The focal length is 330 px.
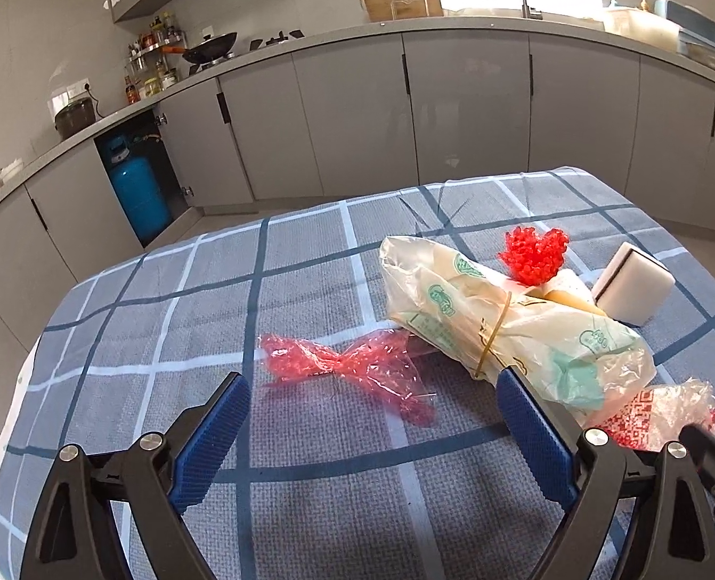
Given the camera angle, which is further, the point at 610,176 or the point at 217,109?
the point at 217,109

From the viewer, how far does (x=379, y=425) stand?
0.641ft

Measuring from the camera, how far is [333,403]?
0.705ft

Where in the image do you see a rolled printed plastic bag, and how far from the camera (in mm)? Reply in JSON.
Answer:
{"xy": [485, 316], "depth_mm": 143}

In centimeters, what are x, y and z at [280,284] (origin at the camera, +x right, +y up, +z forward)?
(-7.6, 0.5, 31.9)

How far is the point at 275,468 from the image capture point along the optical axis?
0.600 ft

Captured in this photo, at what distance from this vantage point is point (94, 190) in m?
1.058

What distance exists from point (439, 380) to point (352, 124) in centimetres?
116.4

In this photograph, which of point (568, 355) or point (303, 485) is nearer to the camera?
point (568, 355)

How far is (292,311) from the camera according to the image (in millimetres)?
290

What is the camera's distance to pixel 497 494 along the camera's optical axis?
5.76 inches

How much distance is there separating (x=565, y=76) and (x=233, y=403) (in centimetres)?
122.5

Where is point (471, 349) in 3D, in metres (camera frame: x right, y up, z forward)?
(0.053, -0.029, 0.148)

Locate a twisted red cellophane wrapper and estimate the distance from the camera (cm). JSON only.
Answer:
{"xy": [348, 368], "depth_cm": 19.6}

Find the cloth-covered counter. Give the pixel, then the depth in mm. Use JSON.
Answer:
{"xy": [160, 316], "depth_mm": 316}

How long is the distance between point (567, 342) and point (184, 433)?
150 millimetres

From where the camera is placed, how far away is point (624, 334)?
4.65 inches

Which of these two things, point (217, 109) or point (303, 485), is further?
point (217, 109)

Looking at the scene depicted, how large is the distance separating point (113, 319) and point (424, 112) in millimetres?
1110

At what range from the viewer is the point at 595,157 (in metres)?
0.898
